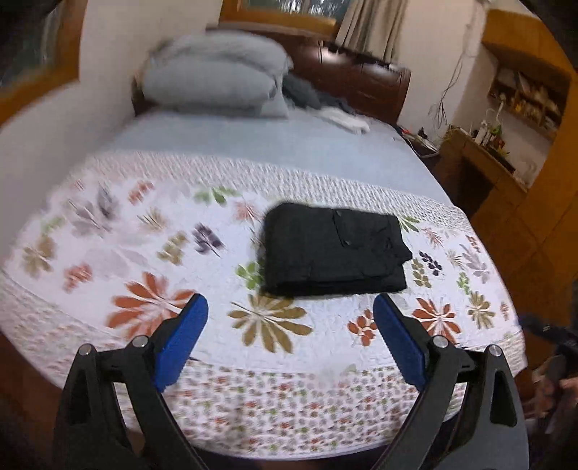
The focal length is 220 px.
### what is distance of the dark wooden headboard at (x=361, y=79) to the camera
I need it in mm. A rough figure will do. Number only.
1488

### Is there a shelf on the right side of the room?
Yes, there is.

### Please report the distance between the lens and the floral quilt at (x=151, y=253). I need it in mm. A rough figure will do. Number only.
417

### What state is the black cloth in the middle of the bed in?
Folded

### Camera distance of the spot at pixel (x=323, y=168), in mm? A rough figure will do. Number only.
830

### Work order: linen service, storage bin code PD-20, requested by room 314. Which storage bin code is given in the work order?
The storage bin code is PD-20.

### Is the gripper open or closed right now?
The gripper is open, with its two jaws spread wide apart.

